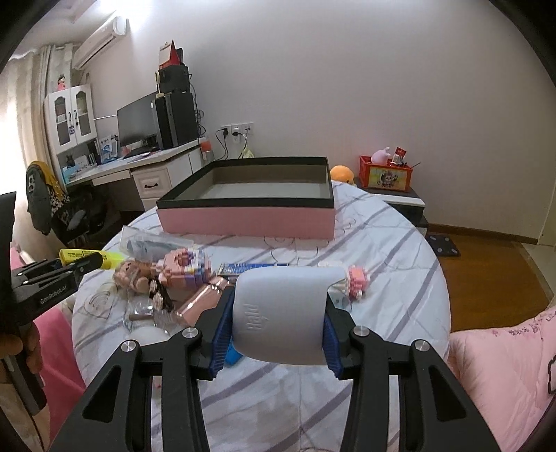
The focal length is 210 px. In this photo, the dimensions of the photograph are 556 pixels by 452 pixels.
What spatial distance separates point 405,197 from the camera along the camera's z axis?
1089 millimetres

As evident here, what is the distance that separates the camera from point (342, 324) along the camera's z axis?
0.08 m

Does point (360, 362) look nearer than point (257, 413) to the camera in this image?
Yes

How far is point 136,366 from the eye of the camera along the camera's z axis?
54mm

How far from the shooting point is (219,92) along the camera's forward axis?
122.1 cm

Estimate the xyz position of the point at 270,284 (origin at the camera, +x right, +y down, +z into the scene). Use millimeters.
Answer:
(-1, 21, 97)

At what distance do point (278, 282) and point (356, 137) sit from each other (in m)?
1.44

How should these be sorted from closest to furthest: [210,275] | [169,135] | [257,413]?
[257,413] < [210,275] < [169,135]

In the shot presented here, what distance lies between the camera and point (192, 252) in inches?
8.49

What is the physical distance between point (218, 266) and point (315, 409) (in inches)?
7.64

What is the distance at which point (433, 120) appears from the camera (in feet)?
3.30

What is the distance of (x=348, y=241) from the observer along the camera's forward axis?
275 mm

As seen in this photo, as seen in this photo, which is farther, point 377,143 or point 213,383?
point 377,143

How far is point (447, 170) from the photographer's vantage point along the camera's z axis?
3.800 ft

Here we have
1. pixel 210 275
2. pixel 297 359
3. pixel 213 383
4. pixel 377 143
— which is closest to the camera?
pixel 297 359

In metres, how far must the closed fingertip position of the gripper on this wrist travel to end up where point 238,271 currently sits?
0.11

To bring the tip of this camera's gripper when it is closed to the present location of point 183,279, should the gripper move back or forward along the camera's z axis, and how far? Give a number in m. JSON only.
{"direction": "forward", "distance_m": 0.056}

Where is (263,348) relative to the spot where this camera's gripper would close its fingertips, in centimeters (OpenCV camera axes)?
(-0.6, 1.5, -3.8)

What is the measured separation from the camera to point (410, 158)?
121.0 cm

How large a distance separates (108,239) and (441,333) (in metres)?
2.34

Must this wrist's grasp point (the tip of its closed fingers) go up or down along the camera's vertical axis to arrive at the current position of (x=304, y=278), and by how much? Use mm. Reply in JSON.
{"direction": "up", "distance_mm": 18}

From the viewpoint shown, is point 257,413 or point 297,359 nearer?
point 297,359

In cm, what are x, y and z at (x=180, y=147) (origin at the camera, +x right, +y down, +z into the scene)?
(-56.3, -54.8, 113.5)

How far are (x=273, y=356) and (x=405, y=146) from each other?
157.3 centimetres

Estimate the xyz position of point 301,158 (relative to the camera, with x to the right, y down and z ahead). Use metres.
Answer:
(0.063, -0.178, 0.455)

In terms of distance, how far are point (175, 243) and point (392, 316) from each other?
25.0cm

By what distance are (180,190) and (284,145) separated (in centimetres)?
116.8
